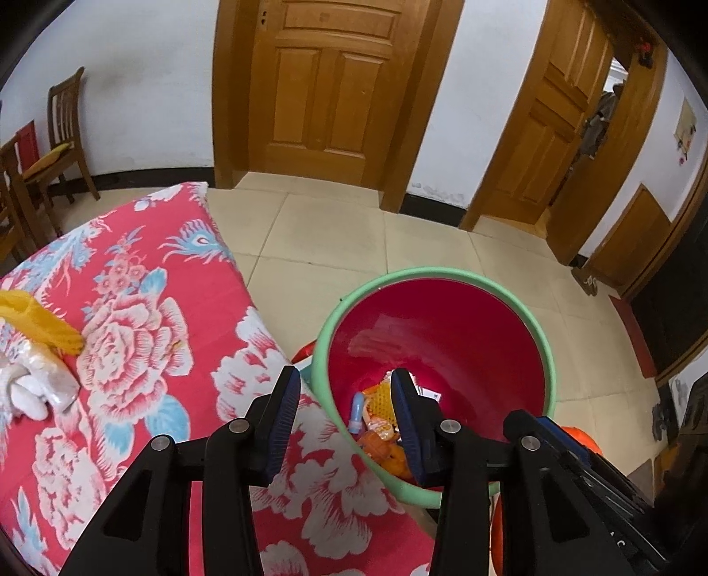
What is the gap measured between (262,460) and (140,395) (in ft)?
0.459

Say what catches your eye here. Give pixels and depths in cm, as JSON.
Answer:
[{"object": "red floral cloth", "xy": [133, 310], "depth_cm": 17.8}]

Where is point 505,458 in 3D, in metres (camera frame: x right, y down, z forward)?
(0.049, 0.048, 0.064)

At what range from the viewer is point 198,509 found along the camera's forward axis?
108mm

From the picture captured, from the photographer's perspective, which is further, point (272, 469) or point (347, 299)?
point (347, 299)

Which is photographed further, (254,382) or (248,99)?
(248,99)

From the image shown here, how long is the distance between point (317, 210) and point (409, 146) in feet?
1.735

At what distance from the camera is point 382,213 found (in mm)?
1324

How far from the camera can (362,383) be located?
0.445 m

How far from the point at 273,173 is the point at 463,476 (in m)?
1.625

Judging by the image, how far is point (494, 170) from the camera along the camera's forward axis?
1086 millimetres

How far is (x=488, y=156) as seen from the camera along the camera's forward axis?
1.043 metres

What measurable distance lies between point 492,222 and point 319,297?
1301 millimetres

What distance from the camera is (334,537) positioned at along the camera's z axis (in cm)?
11.4

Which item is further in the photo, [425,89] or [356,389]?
[425,89]

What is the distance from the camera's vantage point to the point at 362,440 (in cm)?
35.7

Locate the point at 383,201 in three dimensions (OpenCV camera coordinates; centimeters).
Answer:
(18.1, -51.2, 130.5)

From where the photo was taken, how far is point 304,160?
134.1cm
